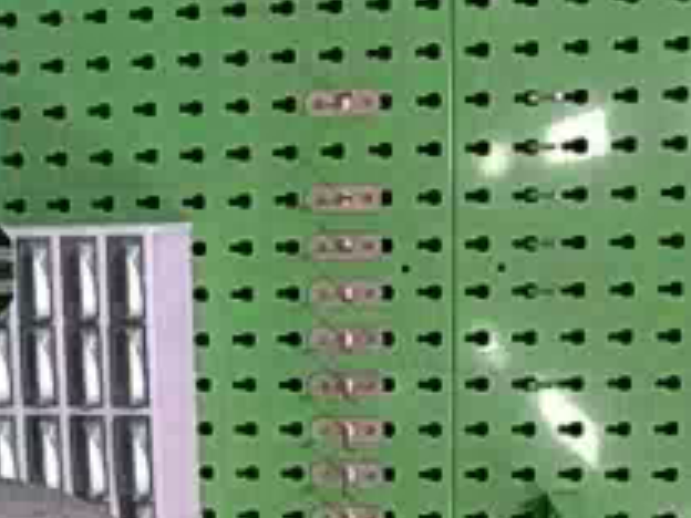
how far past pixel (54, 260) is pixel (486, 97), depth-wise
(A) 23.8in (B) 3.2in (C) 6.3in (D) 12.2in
(C) 6.3in
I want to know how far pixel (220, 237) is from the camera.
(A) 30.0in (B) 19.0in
(A) 30.0in
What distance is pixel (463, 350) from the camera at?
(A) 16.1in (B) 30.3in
(B) 30.3in
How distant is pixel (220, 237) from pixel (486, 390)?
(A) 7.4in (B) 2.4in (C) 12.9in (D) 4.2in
(C) 12.9in
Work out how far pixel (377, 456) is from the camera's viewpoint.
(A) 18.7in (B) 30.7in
(B) 30.7in
